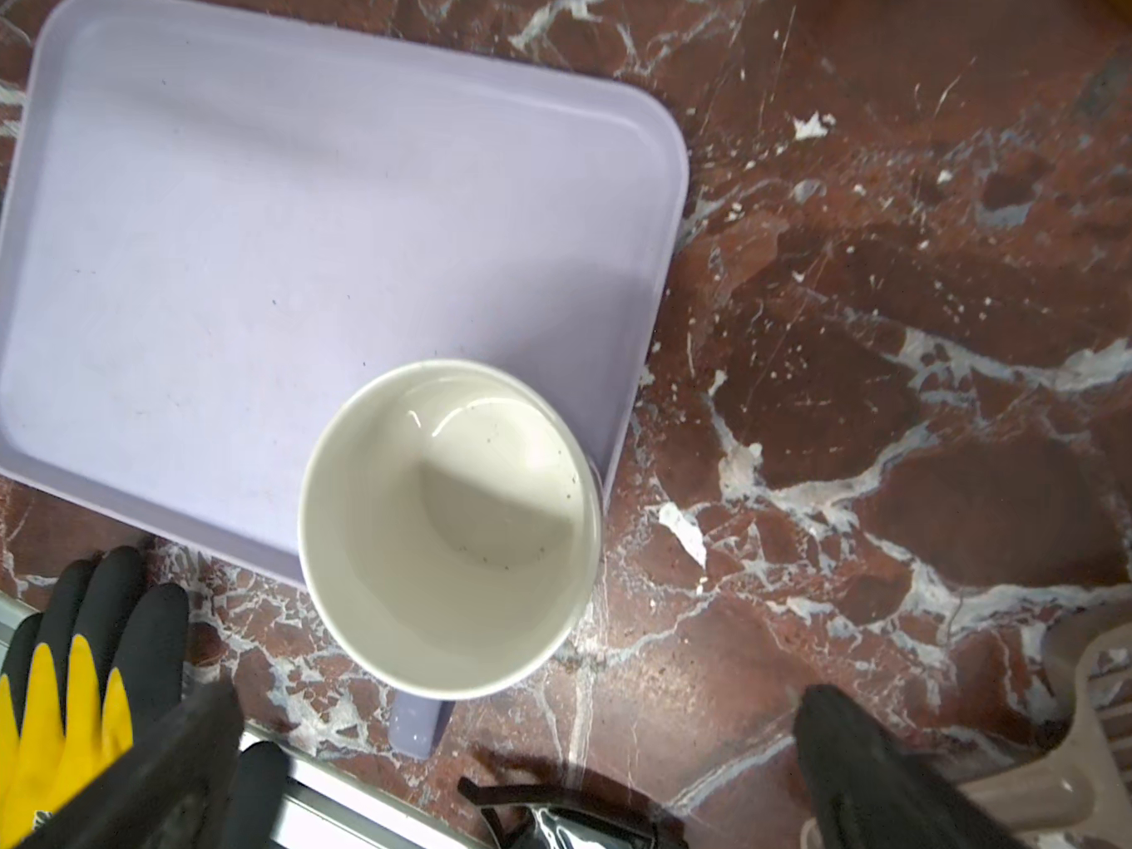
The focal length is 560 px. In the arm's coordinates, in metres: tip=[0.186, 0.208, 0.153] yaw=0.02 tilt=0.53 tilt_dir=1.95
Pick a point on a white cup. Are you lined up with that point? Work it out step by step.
White cup: at (451, 510)
Going straight down, the gripper lands at: (571, 529)
Offset right in the image: about -0.050 m
Offset up in the image: about 0.005 m
Image right, in the arm's axes = (cos(yaw), sin(yaw)) = (cos(0.02), sin(0.02)) = (1.000, 0.020)
Image up, in the arm's axes = (-sin(yaw), cos(yaw)) = (-0.020, 1.000)
Move = offset right * image right + offset up * image up = -0.050 * (1.000, 0.020) + 0.005 * (-0.020, 1.000) = (-0.050, 0.004) m
Goal = tip + move = (0.186, 0.208) + (-0.050, 0.004) = (0.136, 0.212) m
Distance to move = sqrt((-0.050)^2 + 0.004^2) = 0.050 m
Lined up (within 0.02 m)? 0.050 >= 0.02, so no
